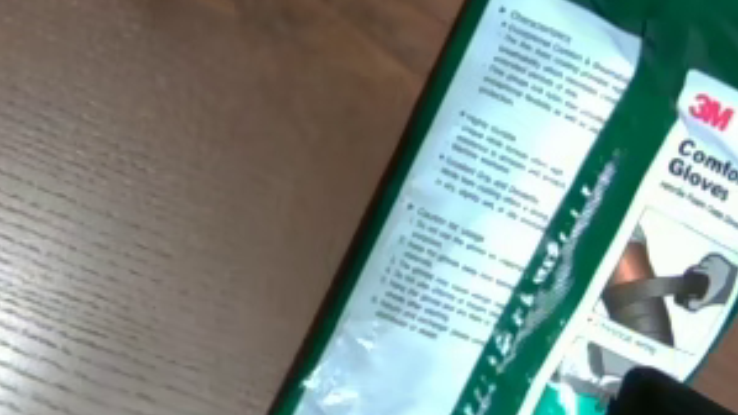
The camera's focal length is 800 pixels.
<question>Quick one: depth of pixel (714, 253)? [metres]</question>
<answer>Somewhere near 0.294 metres.</answer>
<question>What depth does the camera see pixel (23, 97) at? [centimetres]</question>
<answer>Estimated at 23.2 centimetres.</answer>
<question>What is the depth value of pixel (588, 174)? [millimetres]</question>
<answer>274 millimetres.</answer>
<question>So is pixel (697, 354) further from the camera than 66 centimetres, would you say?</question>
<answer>No.</answer>
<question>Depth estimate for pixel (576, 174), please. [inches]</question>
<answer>The depth is 10.8 inches.</answer>
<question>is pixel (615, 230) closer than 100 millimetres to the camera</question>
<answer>No.</answer>
